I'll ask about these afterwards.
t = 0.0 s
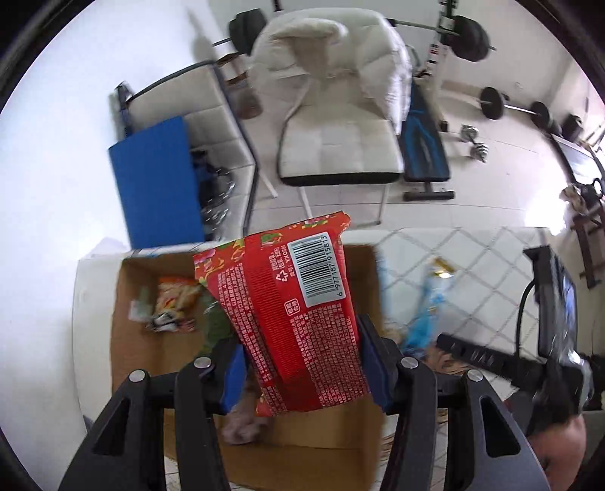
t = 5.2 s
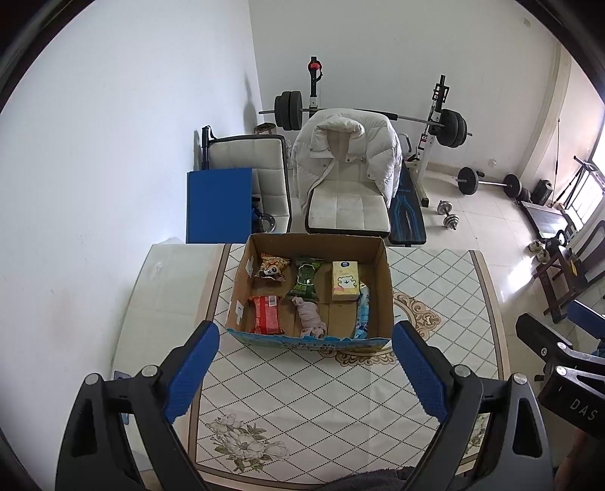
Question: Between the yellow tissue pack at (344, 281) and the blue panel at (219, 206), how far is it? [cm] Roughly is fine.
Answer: 69 cm

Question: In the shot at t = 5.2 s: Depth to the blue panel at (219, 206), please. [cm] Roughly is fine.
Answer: 96 cm

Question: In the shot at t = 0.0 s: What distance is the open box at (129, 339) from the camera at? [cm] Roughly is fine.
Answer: 24 cm

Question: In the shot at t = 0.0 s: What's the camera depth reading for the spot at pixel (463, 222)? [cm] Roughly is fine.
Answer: 103 cm

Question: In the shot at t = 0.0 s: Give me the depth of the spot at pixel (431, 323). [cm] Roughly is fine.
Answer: 27 cm

